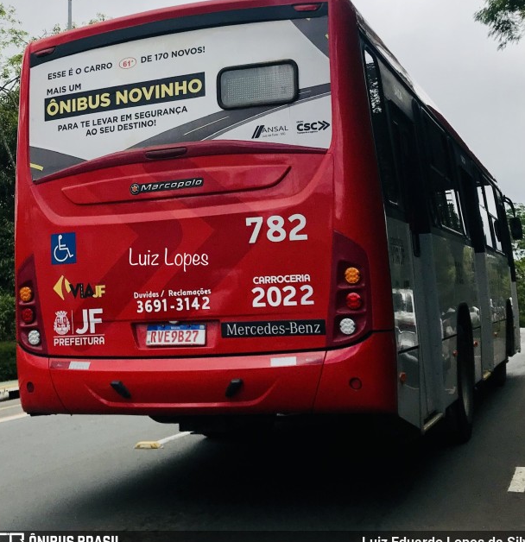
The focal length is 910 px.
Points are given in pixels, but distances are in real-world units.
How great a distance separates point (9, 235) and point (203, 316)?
83.5 feet

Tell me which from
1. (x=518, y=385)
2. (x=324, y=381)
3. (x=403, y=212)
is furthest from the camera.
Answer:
(x=518, y=385)

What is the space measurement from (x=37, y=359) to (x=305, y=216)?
214 cm

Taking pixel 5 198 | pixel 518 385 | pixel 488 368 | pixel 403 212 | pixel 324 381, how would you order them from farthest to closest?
1. pixel 5 198
2. pixel 518 385
3. pixel 488 368
4. pixel 403 212
5. pixel 324 381

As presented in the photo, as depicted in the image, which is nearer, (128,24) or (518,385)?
(128,24)

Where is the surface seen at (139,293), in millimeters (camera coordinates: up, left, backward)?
(-146, 815, -6043)

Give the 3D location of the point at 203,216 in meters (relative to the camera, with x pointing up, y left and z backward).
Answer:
(0.36, 0.38, -5.93)

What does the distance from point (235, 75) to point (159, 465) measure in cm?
361

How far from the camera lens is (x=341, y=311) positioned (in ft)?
18.5

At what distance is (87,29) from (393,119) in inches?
90.9

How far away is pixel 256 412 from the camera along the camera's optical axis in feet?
18.8

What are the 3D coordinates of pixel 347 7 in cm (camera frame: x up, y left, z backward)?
(172, -55, -594)

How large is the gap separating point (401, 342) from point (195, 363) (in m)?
1.36

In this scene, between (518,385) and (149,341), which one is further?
(518,385)

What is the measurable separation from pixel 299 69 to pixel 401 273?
151 centimetres

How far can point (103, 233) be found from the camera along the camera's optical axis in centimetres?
616

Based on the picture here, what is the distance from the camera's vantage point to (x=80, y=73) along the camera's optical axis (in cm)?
649

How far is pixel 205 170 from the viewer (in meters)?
5.94

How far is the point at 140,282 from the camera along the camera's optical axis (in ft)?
19.8

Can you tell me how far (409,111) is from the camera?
24.2 feet

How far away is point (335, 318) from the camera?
5.63m

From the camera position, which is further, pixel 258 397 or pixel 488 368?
pixel 488 368

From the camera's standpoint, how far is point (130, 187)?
613 cm
